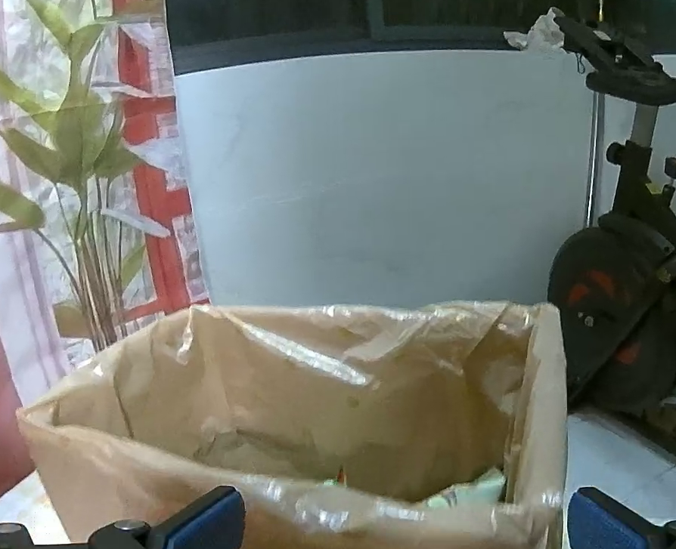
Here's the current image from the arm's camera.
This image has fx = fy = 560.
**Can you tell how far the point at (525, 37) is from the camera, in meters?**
approx. 1.429 meters

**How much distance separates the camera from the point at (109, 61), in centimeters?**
approx. 74.3 centimeters

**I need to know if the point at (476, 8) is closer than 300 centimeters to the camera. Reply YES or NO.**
YES

